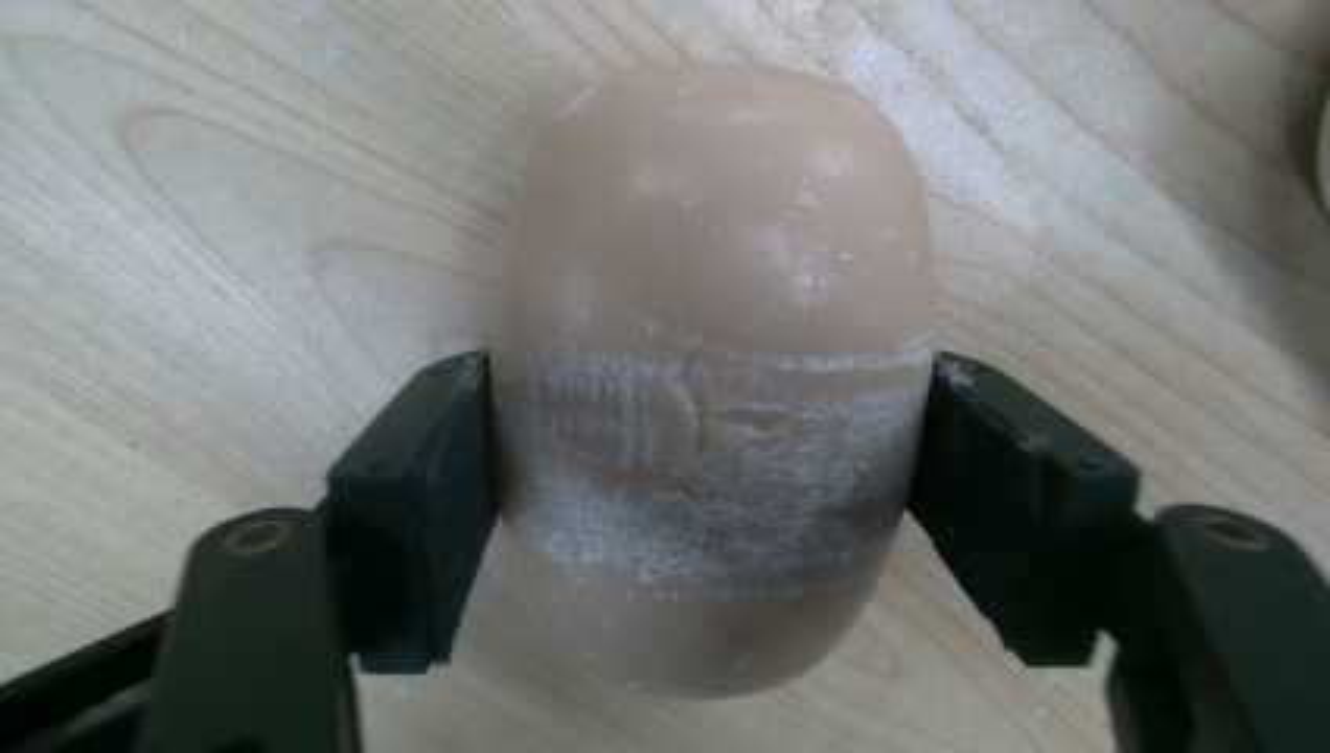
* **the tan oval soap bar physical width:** 2.0 inches.
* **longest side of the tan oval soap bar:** 2.9 inches.
